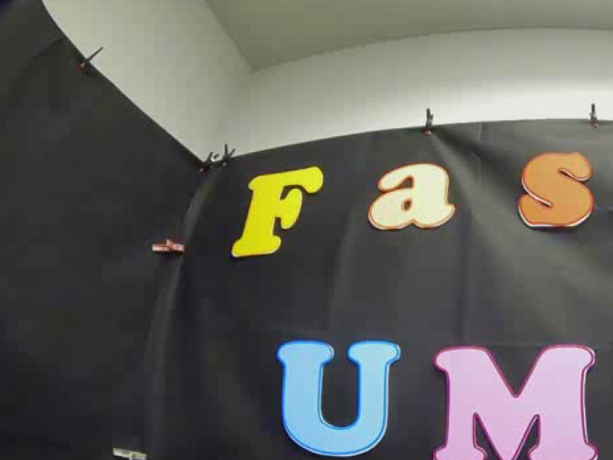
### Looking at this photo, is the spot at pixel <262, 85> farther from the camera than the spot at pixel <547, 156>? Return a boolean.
true

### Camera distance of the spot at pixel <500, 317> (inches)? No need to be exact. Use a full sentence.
The depth at the spot at pixel <500, 317> is 34 inches.

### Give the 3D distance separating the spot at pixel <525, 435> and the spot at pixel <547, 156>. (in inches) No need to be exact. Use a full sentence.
The segment joining the spot at pixel <525, 435> and the spot at pixel <547, 156> has a length of 33 inches.

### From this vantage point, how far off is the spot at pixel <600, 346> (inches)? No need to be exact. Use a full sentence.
The camera is separated from the spot at pixel <600, 346> by 28 inches.

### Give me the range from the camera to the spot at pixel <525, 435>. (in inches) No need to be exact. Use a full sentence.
From the viewpoint of this photo, the spot at pixel <525, 435> is 27 inches away.

